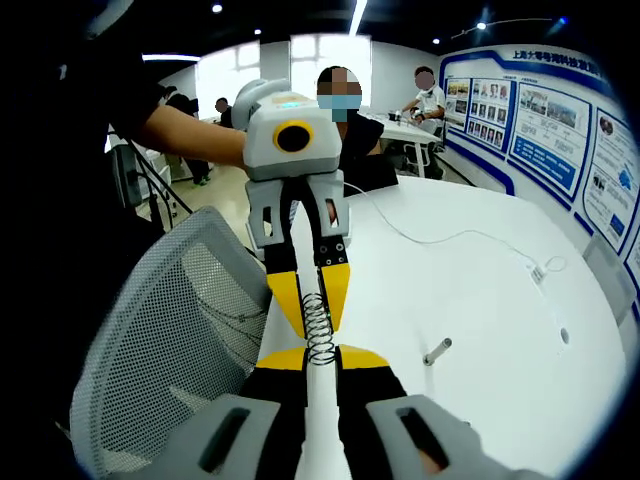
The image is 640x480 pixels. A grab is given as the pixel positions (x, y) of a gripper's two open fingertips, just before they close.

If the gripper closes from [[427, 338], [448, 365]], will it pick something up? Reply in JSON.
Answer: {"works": true}

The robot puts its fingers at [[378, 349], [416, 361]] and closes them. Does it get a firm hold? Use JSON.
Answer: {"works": false, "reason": "misses"}

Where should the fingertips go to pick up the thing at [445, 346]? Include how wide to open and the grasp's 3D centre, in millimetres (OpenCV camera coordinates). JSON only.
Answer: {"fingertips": [[426, 341], [447, 363]], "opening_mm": 41, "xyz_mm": [137, 128, 206]}

